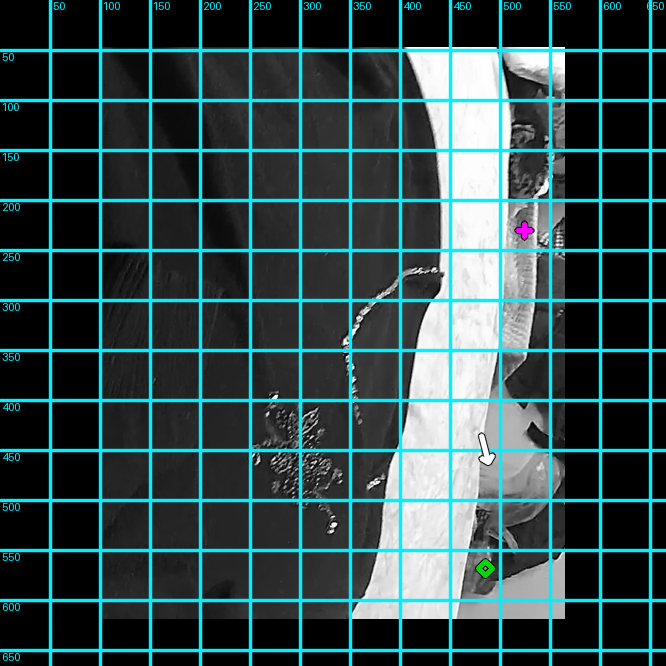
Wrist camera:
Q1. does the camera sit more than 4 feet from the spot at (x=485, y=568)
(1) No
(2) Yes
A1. (2) Yes

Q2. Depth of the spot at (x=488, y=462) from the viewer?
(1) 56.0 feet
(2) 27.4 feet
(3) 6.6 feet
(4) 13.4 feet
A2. (3) 6.6 feet

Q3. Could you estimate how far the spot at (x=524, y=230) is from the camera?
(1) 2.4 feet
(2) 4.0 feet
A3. (2) 4.0 feet

